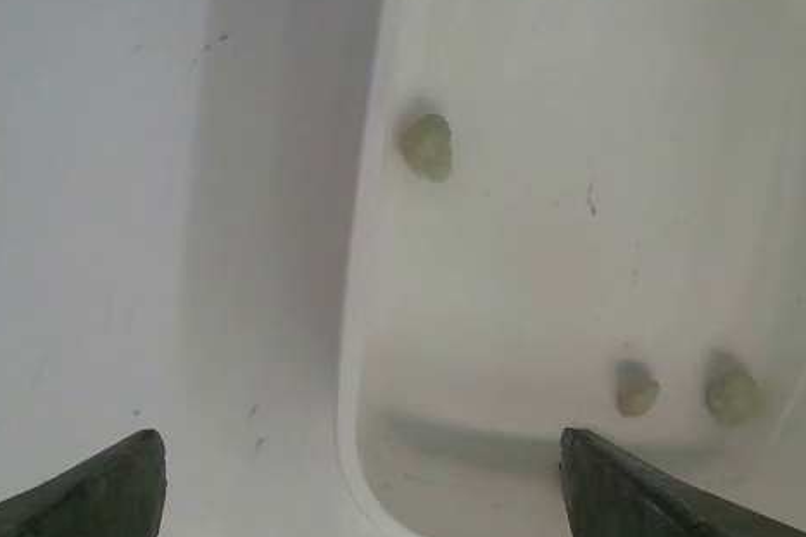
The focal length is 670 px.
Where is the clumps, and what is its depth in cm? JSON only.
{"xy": [427, 142], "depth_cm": 33.8}
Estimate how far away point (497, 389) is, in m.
0.38
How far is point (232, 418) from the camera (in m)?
0.36
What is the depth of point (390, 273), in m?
0.36
